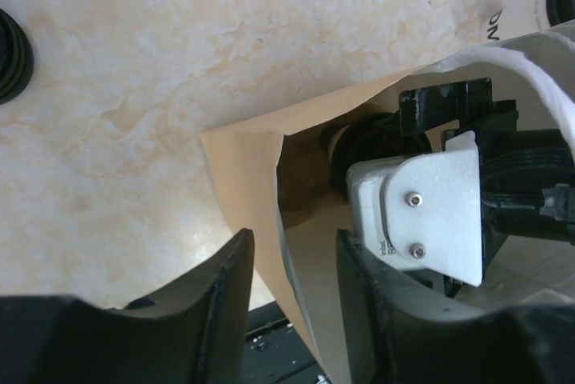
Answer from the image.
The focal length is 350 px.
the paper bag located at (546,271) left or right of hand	Right.
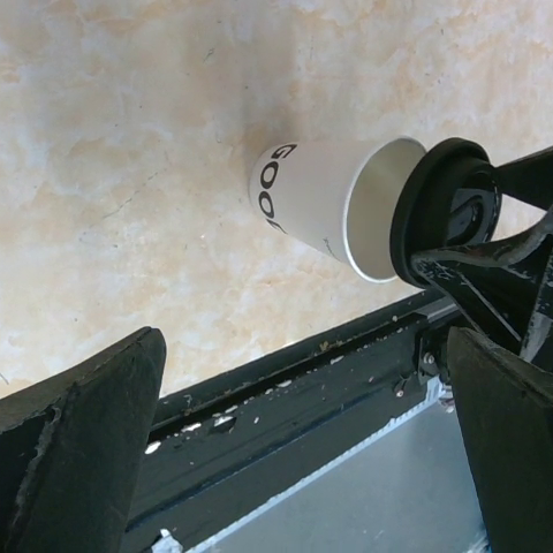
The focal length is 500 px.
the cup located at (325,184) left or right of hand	Right.
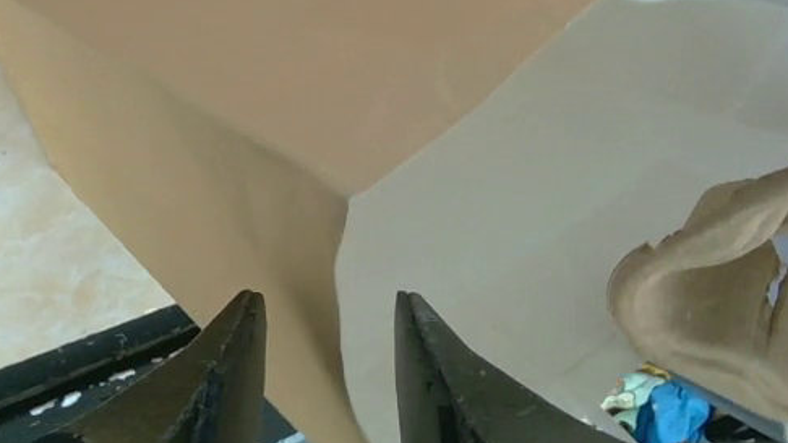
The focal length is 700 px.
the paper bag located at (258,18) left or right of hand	Left.
